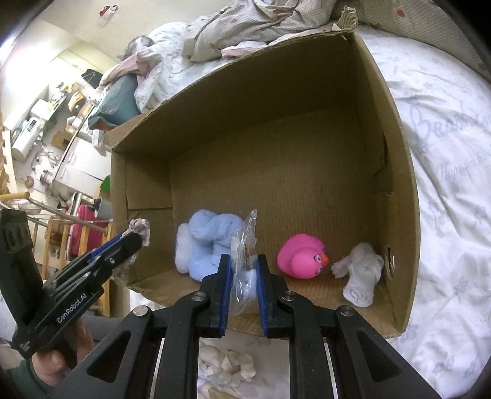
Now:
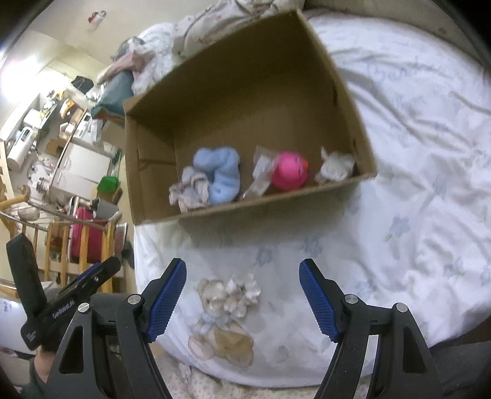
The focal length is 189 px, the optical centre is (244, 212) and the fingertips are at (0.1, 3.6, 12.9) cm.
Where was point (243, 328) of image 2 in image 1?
[237, 392]
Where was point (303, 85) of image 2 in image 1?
[338, 138]
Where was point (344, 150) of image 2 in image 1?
[373, 244]
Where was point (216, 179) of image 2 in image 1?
[215, 251]
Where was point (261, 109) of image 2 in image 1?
[281, 162]
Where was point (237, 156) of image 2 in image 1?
[242, 225]
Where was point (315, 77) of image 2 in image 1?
[355, 125]
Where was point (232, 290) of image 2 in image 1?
[228, 368]
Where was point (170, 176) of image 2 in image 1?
[165, 226]
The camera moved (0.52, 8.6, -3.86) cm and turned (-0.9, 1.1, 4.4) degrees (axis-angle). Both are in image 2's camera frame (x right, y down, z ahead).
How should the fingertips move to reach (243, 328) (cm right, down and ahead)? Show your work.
Match in image 1: (237, 392)
Lens distortion: too large to triangulate
Depth by eye ≈ 20.2 cm
Right of the camera ≈ 0.0 cm
Down from the camera ≈ 14.3 cm
From the fingertips = (right, down, depth) - fingertips = (0.0, 14.3, 20.2) - (0.1, 3.6, 12.9) = (-0.1, 10.7, 7.3) cm
Between the fingers? no
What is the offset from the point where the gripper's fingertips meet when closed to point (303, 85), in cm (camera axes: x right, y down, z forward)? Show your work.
Match in image 1: (338, 138)
Lens distortion: too large to triangulate
Depth by eye ≈ 20.2 cm
Right of the camera ≈ 8.0 cm
Down from the camera ≈ -17.0 cm
From the fingertips = (right, down, depth) - fingertips = (8.0, -17.0, 20.2) - (0.1, 3.6, 12.9) = (7.9, -20.6, 7.3) cm
Between the fingers? no
